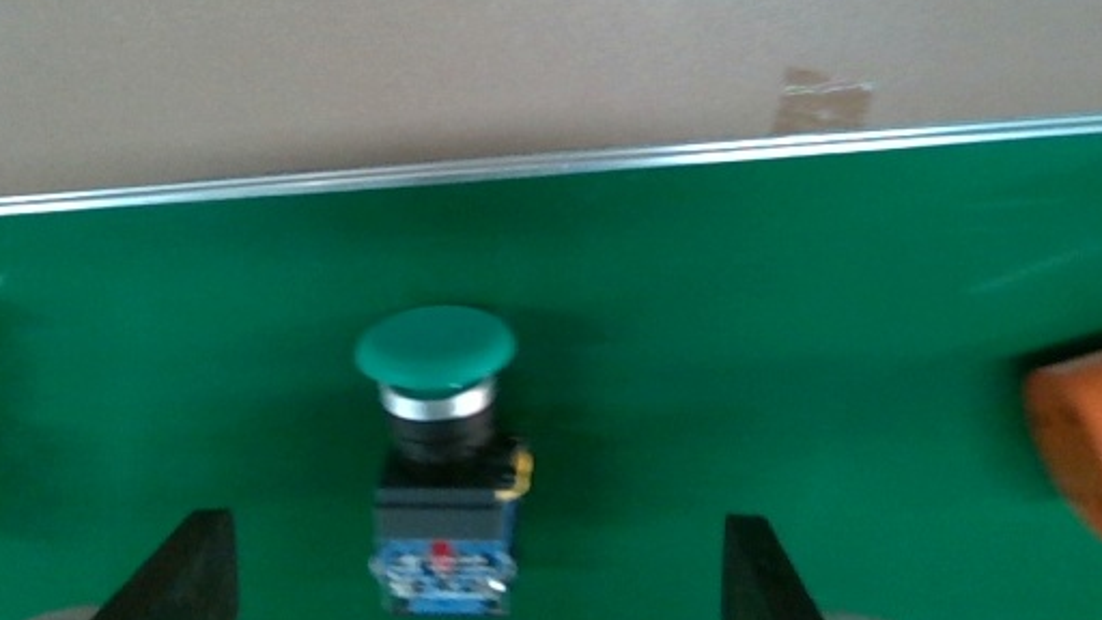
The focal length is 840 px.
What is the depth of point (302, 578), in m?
0.25
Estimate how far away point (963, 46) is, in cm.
26.6
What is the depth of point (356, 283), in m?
0.22
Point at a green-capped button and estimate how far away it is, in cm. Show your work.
Location: (433, 349)
Edges: (356, 350), (513, 350)
Size in pixels = 513 - 356 = 157 px
Actual size: about 4.0 cm
Depth = focal length * actual size / size in pixels = 840 * 4.0 / 157 = 21.4 cm
